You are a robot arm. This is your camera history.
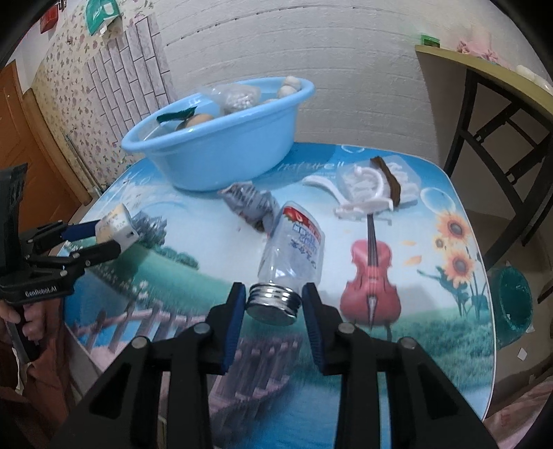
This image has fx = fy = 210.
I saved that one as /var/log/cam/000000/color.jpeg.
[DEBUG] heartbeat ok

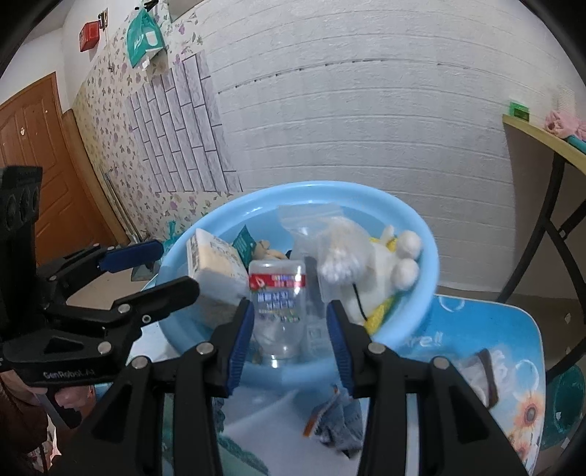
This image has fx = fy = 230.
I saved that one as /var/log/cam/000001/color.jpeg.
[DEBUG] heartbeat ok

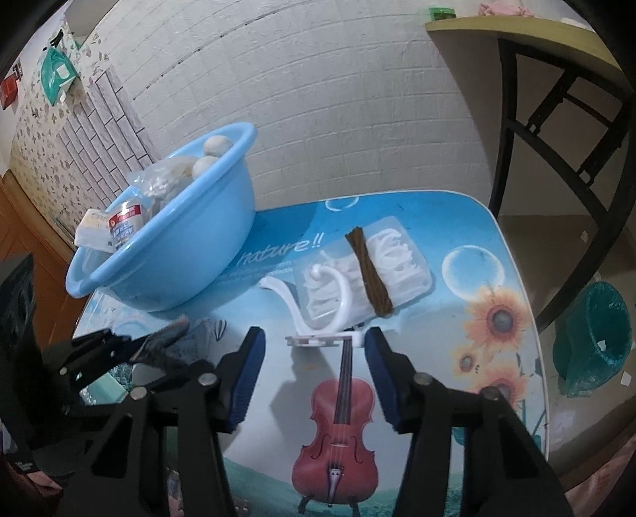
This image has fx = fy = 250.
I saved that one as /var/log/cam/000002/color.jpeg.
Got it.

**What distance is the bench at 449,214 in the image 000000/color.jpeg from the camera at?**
about 17.2 cm

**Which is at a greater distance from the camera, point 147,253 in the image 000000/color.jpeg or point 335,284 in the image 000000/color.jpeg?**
point 147,253 in the image 000000/color.jpeg

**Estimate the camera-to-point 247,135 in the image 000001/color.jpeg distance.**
about 68.7 cm

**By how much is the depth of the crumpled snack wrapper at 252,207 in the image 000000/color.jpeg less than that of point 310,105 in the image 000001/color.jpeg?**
37.7 cm

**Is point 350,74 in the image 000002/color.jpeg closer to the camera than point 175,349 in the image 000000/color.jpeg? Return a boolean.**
false

